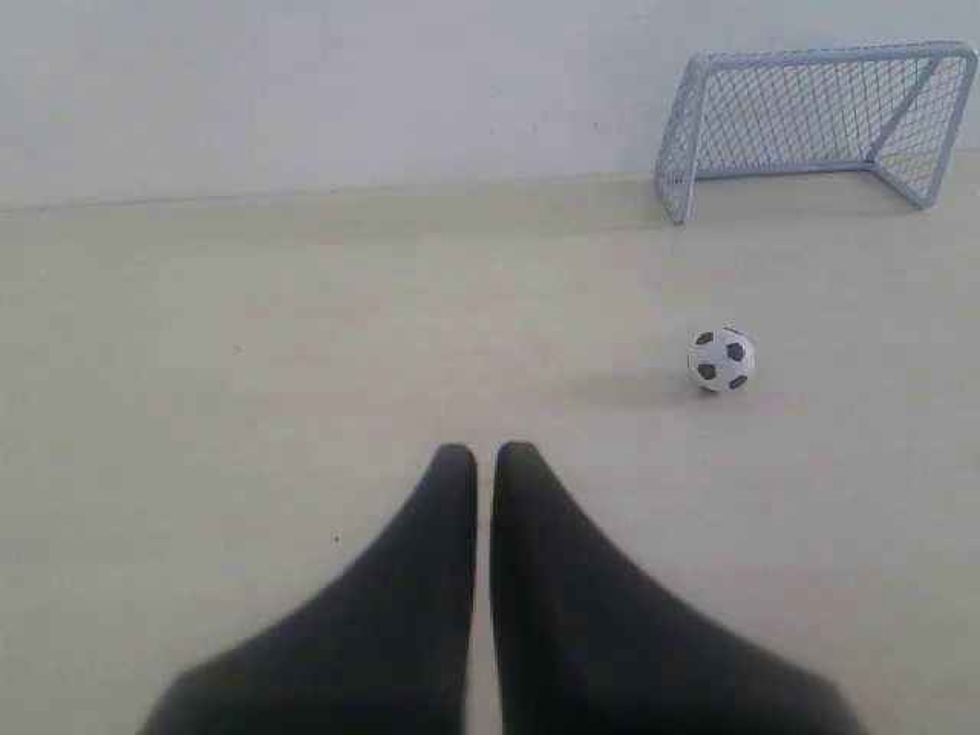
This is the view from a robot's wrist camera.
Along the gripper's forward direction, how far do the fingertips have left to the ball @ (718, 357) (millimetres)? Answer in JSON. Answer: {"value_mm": 269}
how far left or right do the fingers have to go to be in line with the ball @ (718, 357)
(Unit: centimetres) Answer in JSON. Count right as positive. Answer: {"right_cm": 12.1}
